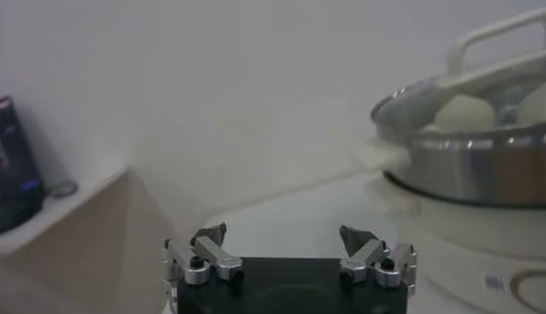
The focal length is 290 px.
Which is farther out, the baozi seen at <465, 111> or the steamer seen at <483, 164>?
A. the baozi B. the steamer
Answer: A
depth of pixel <442, 236>
A. 29.5cm B. 14.3cm
Answer: A
Is pixel <383, 185> more remote from the camera than pixel <255, 186>?
A. No B. Yes
Answer: A
Tell me how far into the scene pixel <213, 183> sits, measured from the camera.
A. 124.4cm B. 44.4cm C. 74.3cm D. 26.5cm
Answer: C
Give the depth of pixel <308, 202> relative to the camera.
A. 277.3cm B. 31.3cm C. 134.0cm D. 64.7cm
Answer: D
What's the depth of pixel <453, 93> in this frame?
A. 75.0cm B. 41.6cm C. 23.0cm D. 12.8cm
Answer: B
